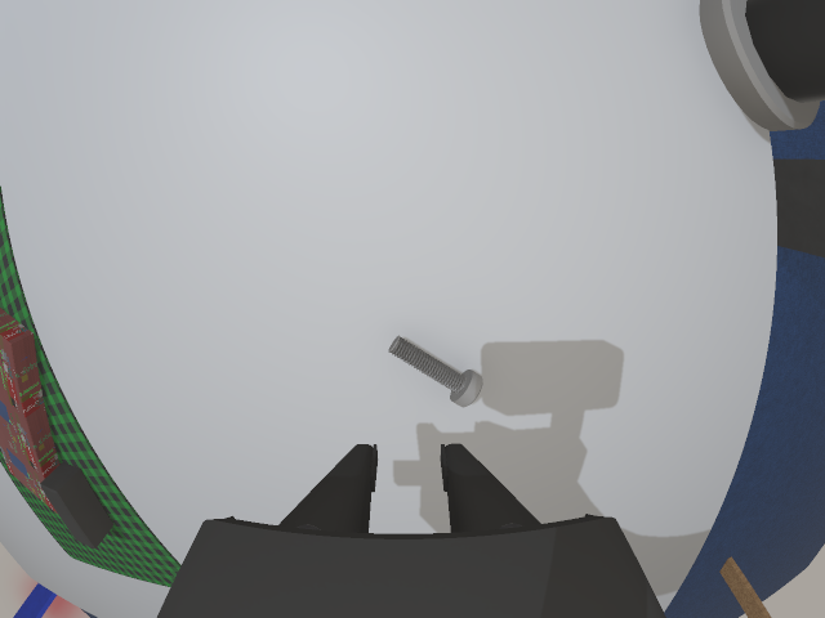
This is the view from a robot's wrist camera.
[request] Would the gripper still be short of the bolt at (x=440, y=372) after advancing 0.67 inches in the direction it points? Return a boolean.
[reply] True
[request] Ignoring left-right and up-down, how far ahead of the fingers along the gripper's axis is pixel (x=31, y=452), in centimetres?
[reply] 3.3
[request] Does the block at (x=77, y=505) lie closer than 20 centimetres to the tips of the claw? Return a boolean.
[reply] False
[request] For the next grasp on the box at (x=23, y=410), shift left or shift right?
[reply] left
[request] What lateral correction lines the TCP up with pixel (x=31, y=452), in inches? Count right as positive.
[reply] -11.6
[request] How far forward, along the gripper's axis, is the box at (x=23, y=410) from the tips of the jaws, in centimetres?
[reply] 3.4
